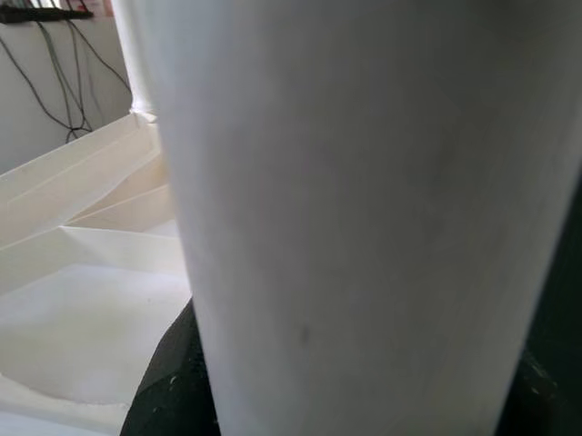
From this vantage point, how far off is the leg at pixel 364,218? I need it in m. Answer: The camera is 0.046 metres from the leg at pixel 364,218.
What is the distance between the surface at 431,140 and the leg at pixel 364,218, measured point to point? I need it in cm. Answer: roughly 1.2 centimetres
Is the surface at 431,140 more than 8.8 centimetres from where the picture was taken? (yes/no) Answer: no
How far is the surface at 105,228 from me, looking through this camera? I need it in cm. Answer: Looks like 31.0 centimetres.
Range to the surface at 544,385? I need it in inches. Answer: Estimated at 2.4 inches.
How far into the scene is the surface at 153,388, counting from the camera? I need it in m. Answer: The camera is 0.062 metres from the surface at 153,388.
